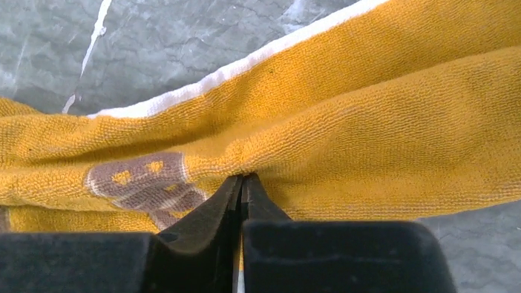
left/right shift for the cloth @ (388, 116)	Right by 0.061 m
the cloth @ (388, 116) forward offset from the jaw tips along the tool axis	0.012 m
